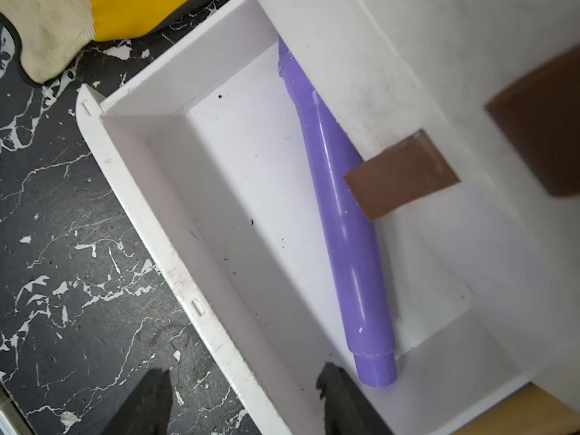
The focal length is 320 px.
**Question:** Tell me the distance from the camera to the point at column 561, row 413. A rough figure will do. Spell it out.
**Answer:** twenty-two centimetres

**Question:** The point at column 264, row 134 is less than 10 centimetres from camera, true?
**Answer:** no

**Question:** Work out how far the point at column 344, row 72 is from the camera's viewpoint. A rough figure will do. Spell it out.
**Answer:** twelve centimetres

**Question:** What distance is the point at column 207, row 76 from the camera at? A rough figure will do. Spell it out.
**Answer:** twenty-one centimetres

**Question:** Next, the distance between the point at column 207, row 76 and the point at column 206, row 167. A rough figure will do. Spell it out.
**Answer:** six centimetres

